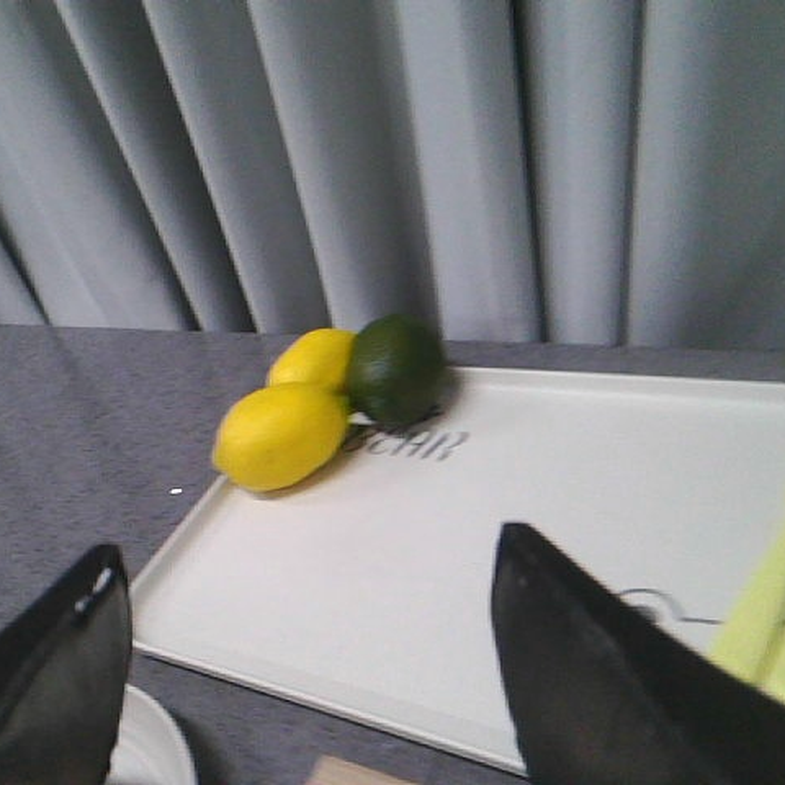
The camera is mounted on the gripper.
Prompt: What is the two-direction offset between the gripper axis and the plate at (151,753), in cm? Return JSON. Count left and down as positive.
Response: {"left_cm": 7.2, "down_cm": 22.0}

